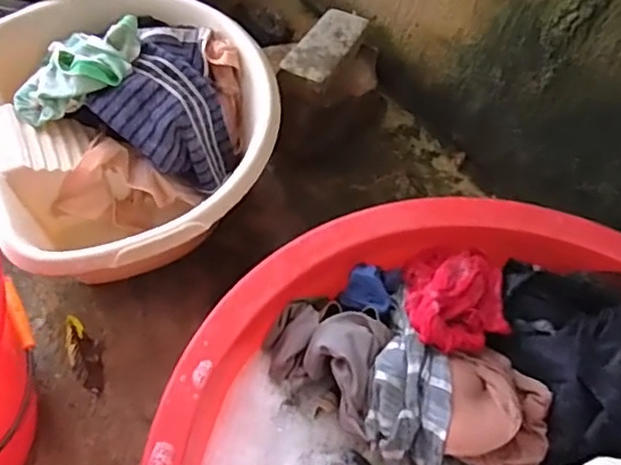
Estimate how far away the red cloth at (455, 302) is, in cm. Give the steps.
Endpoints: (402, 306), (503, 306)
Actual size ≈ 11.1 cm
Size in the image = 503 - 402 = 101 px
Focal length ≈ 640 px
Depth = focal length × actual size / size in the image = 640 × 11.1 / 101 = 70.3 cm
